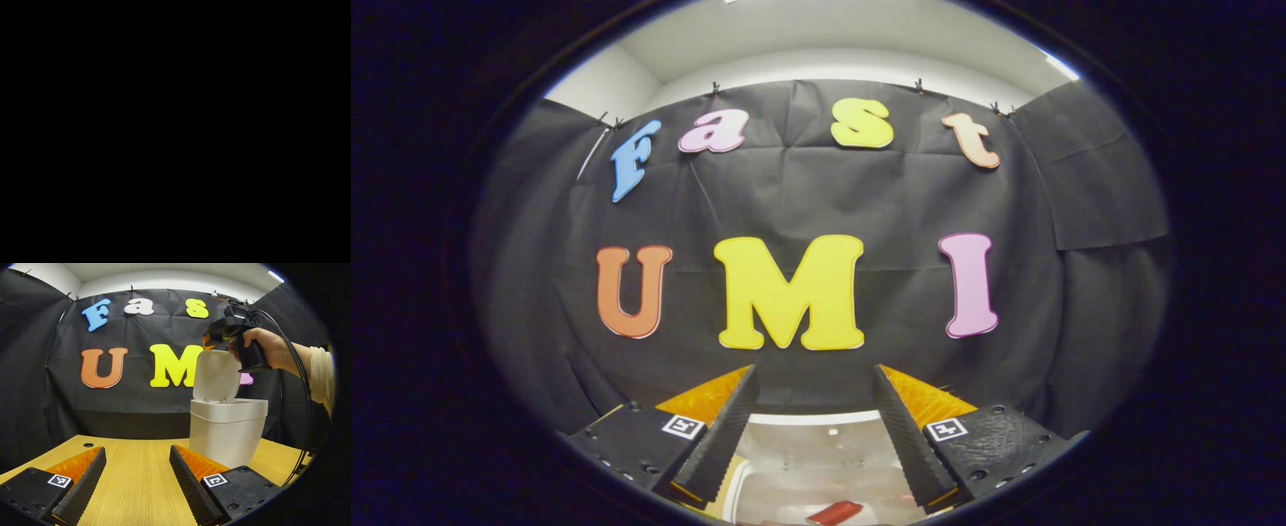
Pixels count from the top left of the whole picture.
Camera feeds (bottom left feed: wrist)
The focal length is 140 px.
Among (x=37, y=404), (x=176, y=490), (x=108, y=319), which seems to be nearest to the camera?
(x=176, y=490)

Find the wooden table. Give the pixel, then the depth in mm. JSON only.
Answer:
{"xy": [133, 490], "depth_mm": 251}

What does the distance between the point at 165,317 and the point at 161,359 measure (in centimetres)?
37.5

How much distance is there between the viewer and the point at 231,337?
265 millimetres

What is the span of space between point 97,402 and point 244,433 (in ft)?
2.38

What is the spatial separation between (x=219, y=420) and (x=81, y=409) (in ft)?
2.46

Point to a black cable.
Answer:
(299,368)

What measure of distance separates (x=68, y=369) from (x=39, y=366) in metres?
0.24

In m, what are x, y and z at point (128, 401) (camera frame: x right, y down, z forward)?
(-0.259, 0.044, 0.704)

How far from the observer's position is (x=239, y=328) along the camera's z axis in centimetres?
22.0

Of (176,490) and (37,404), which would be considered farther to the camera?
(37,404)

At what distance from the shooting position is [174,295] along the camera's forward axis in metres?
0.85

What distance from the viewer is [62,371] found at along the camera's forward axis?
0.64 m

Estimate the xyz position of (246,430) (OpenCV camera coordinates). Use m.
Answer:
(0.172, 0.092, 0.277)

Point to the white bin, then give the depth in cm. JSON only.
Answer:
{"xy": [227, 435], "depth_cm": 27.3}

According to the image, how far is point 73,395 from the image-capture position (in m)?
0.65

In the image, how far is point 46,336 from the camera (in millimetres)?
542

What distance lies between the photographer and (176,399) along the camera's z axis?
0.76m

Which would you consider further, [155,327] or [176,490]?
[155,327]

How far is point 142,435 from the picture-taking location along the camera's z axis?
2.303 feet
